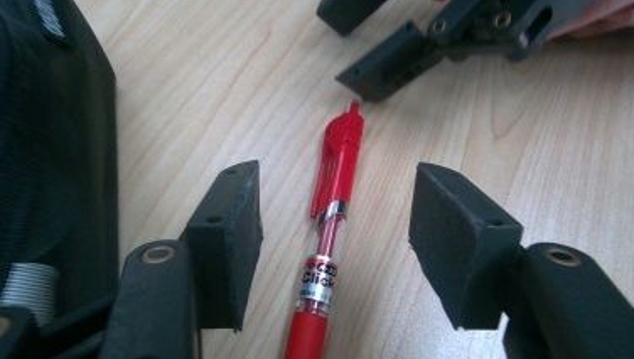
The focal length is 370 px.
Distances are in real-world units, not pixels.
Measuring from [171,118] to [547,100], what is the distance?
180 mm

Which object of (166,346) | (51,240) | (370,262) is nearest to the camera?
(166,346)

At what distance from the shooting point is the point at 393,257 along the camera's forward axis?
0.138 m

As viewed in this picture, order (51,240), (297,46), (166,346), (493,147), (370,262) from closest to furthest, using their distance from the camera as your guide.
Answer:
(166,346), (51,240), (370,262), (493,147), (297,46)

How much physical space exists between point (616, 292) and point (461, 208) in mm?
28

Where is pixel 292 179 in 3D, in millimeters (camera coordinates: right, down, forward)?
(-10, 0, 155)

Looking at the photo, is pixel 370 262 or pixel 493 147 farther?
pixel 493 147

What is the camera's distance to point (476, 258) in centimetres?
7.4

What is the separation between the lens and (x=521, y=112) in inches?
6.88

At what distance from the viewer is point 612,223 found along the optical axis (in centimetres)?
14.6

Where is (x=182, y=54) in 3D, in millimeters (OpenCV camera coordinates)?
(-72, -67, 194)

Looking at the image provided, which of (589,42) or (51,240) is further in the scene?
(589,42)

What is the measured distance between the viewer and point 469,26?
0.134 meters

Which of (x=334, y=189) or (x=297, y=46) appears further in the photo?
(x=297, y=46)

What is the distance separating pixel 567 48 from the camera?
197mm

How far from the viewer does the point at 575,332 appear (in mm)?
52

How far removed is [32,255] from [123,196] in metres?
0.076

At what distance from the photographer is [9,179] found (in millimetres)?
74

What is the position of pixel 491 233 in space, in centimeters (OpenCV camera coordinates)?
(3.4, 1.0, 7.2)

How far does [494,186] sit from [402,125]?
4.7cm

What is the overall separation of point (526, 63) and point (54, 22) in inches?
8.11

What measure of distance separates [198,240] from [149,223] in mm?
85

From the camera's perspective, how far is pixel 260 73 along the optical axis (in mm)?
187
